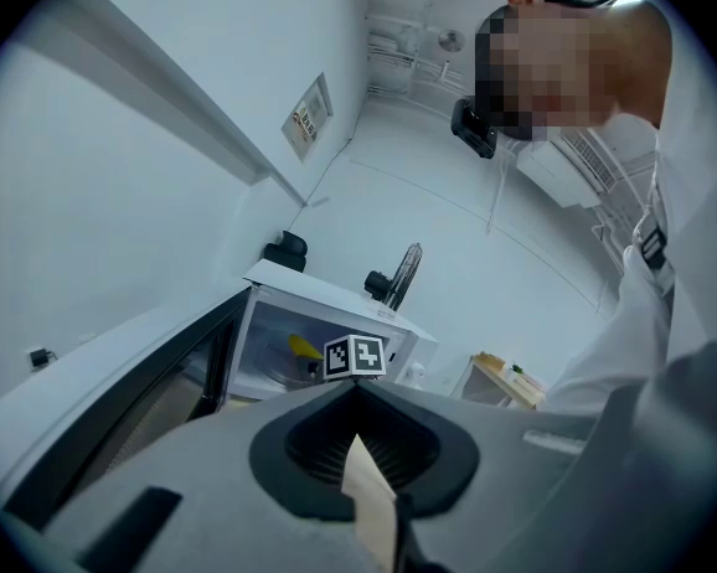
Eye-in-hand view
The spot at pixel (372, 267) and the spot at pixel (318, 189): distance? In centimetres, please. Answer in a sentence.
It's about 94 centimetres.
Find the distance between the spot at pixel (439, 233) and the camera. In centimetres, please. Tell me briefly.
About 176 centimetres.
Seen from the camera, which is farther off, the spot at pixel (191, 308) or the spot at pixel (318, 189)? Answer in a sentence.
The spot at pixel (318, 189) is more distant.
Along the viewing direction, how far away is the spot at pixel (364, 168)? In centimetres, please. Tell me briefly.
172 centimetres or so.
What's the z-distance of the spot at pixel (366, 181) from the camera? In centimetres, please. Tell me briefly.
173 centimetres or so.
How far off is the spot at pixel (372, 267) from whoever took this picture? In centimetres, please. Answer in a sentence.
It's about 180 centimetres away.
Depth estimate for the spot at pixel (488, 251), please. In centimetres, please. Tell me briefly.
Roughly 176 centimetres from the viewpoint.
